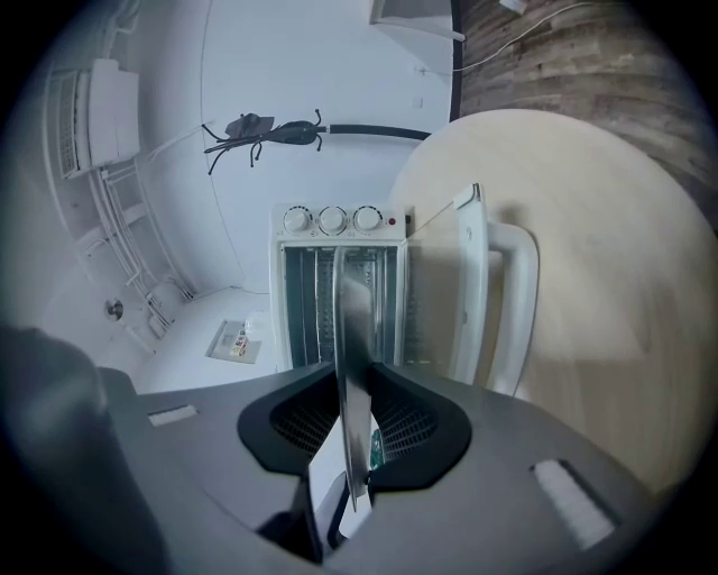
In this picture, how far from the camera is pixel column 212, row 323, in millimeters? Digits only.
1416
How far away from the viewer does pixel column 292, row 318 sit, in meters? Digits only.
0.320
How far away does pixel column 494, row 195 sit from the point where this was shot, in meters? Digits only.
0.113
